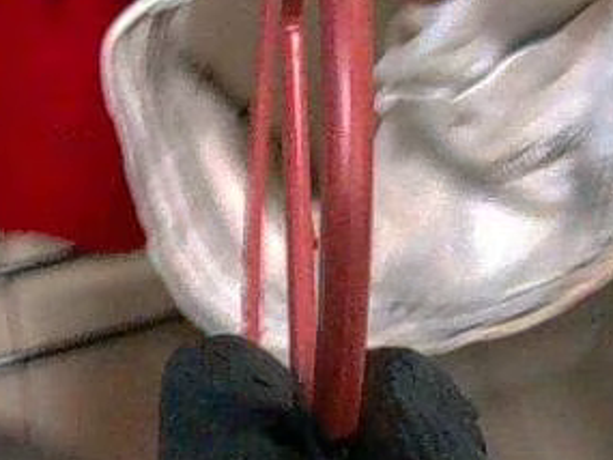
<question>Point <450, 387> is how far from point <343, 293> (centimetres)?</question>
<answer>1.6 centimetres.</answer>
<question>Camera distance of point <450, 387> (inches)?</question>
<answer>3.3 inches.</answer>
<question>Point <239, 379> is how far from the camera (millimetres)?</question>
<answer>78 millimetres.</answer>
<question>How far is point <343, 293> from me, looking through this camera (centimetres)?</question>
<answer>7.6 centimetres.</answer>
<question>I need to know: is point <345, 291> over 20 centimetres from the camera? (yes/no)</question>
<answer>No.</answer>
